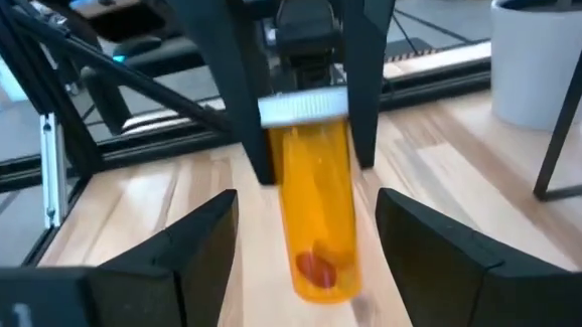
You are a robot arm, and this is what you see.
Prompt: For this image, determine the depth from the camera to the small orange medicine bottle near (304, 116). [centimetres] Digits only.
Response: 9.4

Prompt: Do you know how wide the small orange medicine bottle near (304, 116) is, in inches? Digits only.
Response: 0.9

